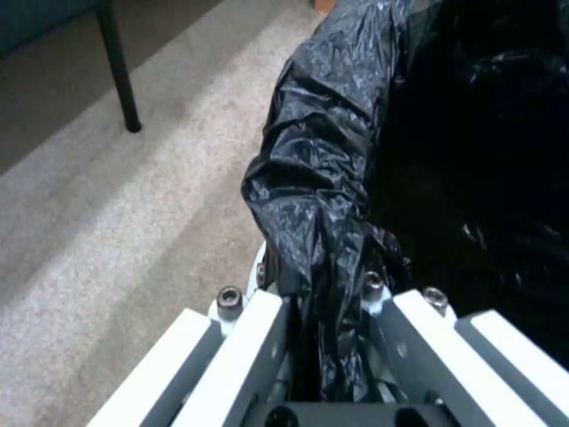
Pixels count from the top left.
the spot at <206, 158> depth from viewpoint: 21 inches
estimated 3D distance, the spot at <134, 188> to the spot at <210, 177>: 5 inches
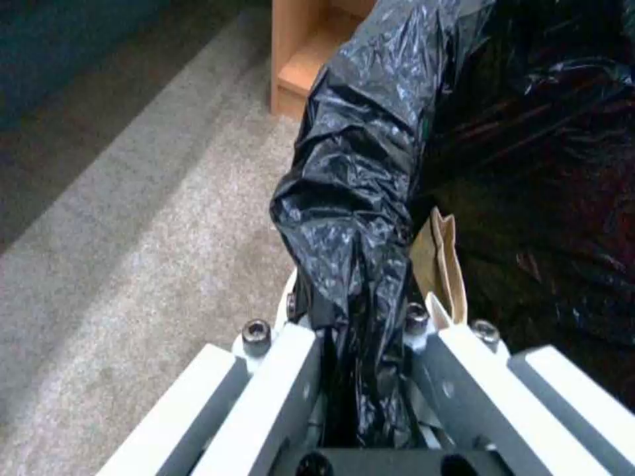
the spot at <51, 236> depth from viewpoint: 19 inches
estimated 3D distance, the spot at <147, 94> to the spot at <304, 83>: 13 inches
